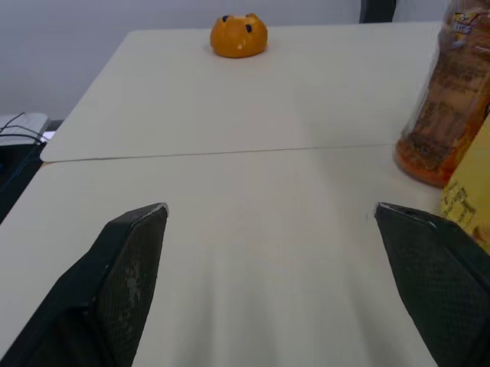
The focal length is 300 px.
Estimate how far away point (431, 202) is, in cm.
22.3
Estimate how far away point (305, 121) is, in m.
0.307
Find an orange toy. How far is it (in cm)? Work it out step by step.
Position in the image: (237, 36)
Edges: (211, 38), (267, 33)
Size in pixels = √((267 - 211)² + (38 - 33)²) = 56 px
Real size ≈ 8.4 cm
Distance = focal length · real size / size in pixels = 300 · 8.4 / 56 = 45.0 cm
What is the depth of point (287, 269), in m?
0.181
